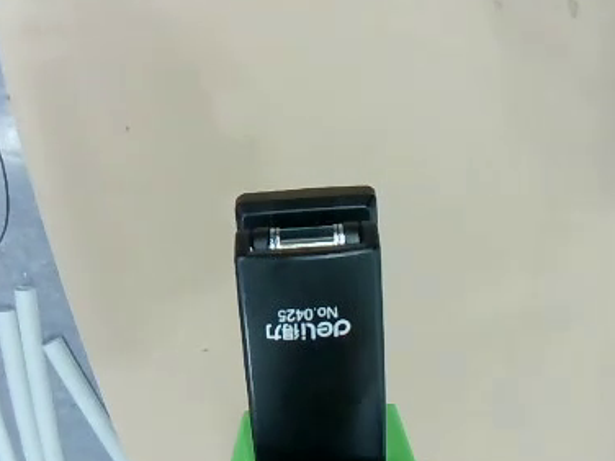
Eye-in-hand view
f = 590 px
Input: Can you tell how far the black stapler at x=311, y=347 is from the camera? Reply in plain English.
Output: The black stapler at x=311, y=347 lies at roughly 11.4 centimetres from the camera.
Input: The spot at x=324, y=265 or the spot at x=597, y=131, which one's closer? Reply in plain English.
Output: Of the spot at x=597, y=131 and the spot at x=324, y=265, nearest the camera position is the spot at x=324, y=265.
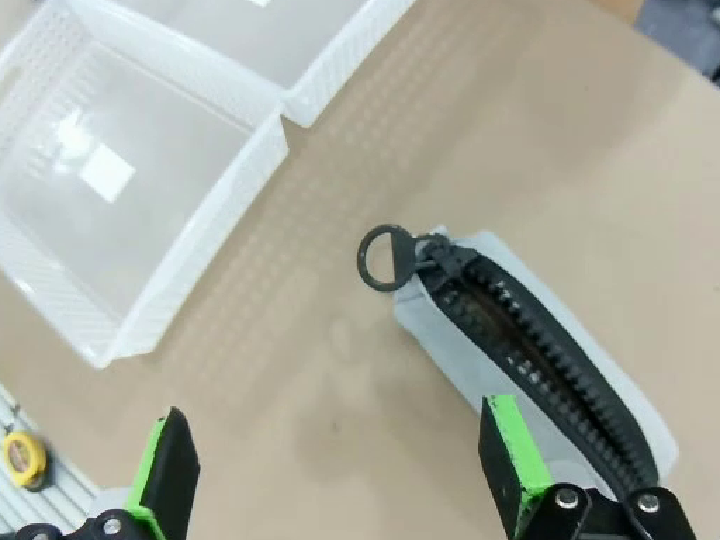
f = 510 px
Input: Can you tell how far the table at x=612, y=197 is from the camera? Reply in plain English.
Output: The table at x=612, y=197 lies at roughly 33.6 centimetres from the camera.
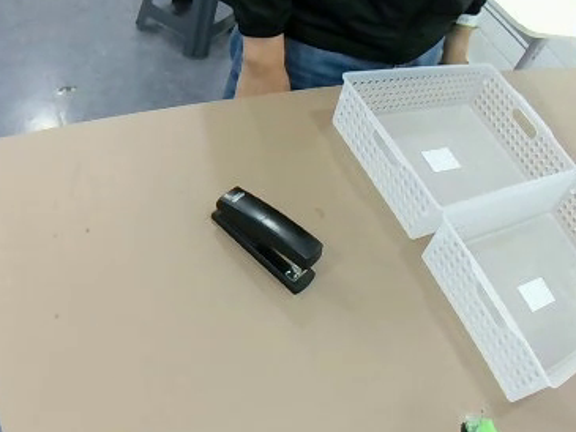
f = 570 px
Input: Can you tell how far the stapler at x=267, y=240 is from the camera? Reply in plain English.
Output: The stapler at x=267, y=240 lies at roughly 54.0 centimetres from the camera.
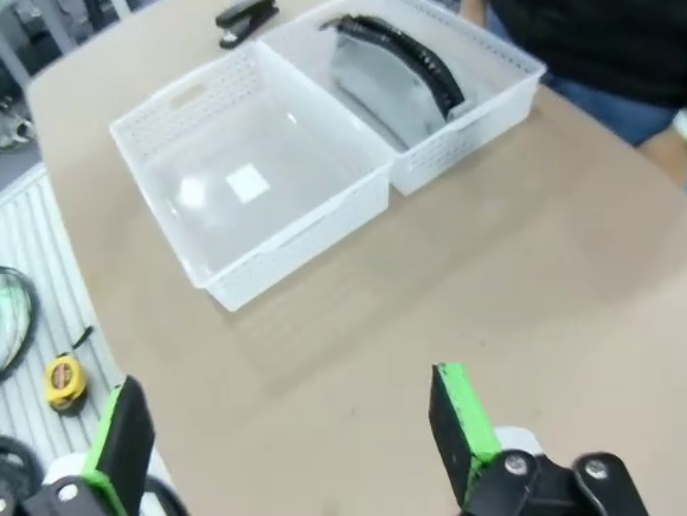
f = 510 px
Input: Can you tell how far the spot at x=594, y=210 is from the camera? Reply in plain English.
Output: The spot at x=594, y=210 lies at roughly 45.8 centimetres from the camera.
